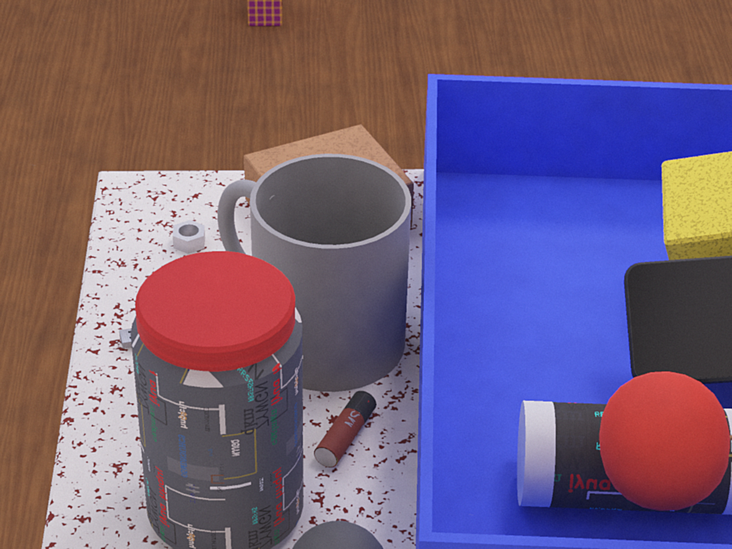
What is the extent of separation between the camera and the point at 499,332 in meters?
0.985

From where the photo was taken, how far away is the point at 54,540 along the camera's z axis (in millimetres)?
856

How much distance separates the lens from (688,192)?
95.8cm

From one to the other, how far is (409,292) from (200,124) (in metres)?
1.286

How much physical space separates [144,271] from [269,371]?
275 millimetres

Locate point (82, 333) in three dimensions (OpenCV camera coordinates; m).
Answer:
(-0.166, 0.035, 0.982)

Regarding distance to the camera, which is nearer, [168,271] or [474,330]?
[168,271]

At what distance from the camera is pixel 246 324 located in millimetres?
771

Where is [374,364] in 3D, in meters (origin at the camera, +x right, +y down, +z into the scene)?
(0.005, 0.051, 0.944)

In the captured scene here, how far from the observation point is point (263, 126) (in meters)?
2.259

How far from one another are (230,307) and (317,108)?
1.537 m

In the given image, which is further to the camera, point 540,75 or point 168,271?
point 540,75

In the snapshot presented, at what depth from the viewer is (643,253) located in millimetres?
1047

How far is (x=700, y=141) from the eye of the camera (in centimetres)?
108.9

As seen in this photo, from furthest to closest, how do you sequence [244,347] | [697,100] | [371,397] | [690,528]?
[697,100], [371,397], [690,528], [244,347]

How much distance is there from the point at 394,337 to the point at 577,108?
0.227m

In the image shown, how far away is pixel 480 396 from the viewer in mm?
942
